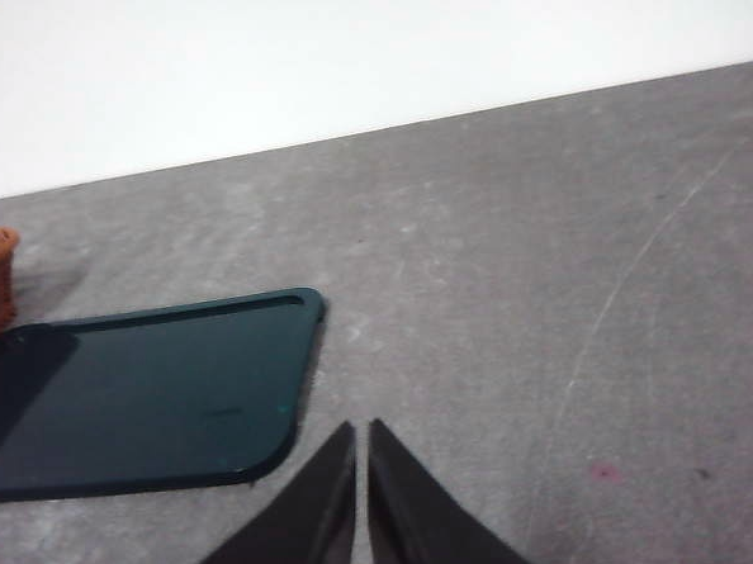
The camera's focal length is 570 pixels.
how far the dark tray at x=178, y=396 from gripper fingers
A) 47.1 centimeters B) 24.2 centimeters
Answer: B) 24.2 centimeters
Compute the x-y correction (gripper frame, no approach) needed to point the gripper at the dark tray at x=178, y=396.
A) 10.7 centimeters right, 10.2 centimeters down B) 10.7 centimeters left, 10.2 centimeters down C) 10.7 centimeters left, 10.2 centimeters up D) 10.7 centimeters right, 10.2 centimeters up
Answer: B) 10.7 centimeters left, 10.2 centimeters down
